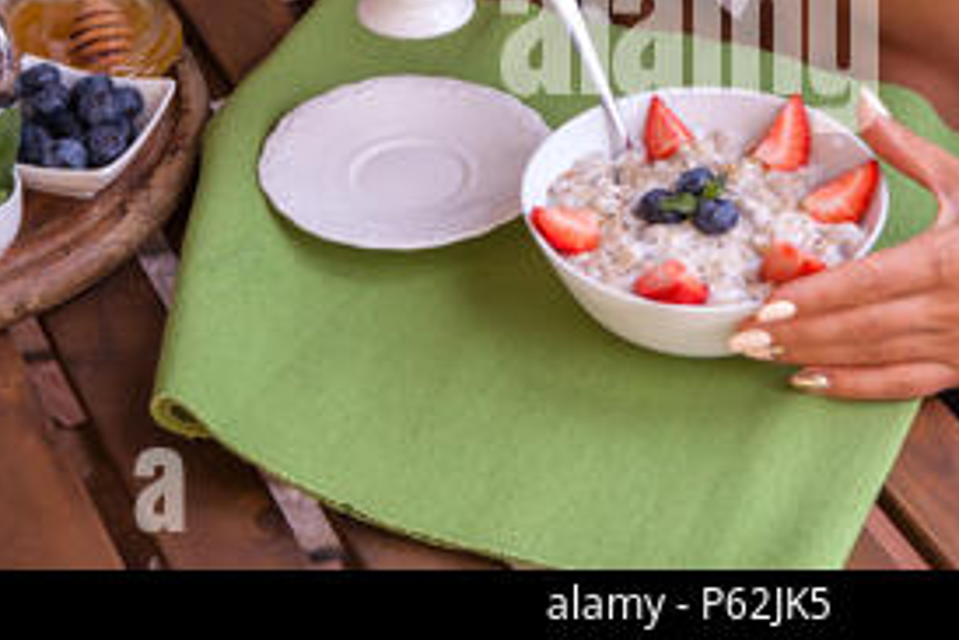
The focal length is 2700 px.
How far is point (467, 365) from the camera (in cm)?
112.6
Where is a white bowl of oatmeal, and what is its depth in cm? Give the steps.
Pixel: (694, 236)
Endpoints: (533, 236), (883, 187)
Size in the image = sqrt((883 - 533)^2 + (236 - 187)^2) = 353 px
Physical size: about 14.9 cm
Distance = focal length * physical size / size in the image = 2700 * 14.9 / 353 = 114.0 cm
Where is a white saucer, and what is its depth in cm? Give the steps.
Pixel: (400, 162)
Endpoints: (260, 176), (544, 138)
Size in the image = sqrt((544 - 260)^2 + (176 - 138)^2) = 287 px
Physical size: about 12.9 cm
Distance = focal length * physical size / size in the image = 2700 * 12.9 / 287 = 121.4 cm
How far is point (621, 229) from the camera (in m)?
1.142
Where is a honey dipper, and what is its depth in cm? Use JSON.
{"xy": [96, 8], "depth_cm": 131.1}
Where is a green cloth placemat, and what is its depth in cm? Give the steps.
Pixel: (498, 361)
Endpoints: (190, 236), (862, 508)
Size in the image = sqrt((862 - 190)^2 + (508 - 236)^2) = 725 px
Physical size: about 29.7 cm
Distance = focal length * physical size / size in the image = 2700 * 29.7 / 725 = 110.6 cm
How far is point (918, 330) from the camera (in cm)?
111.2
